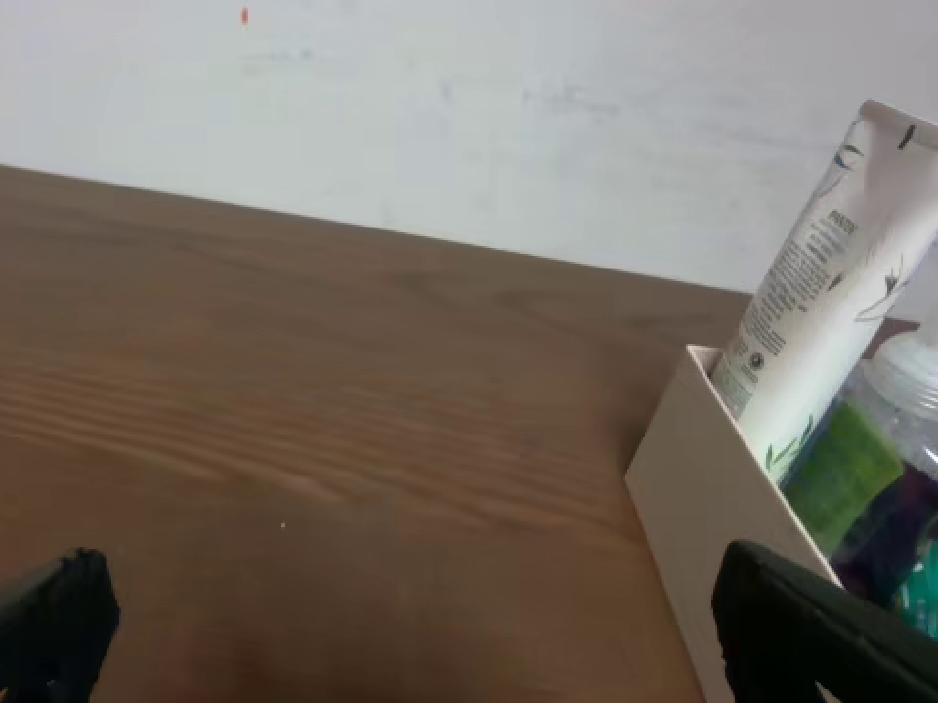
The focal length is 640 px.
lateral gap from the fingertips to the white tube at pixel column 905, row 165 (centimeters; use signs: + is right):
+18
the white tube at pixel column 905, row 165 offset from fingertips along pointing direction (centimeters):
16
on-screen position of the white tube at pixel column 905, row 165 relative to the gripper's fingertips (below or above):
above
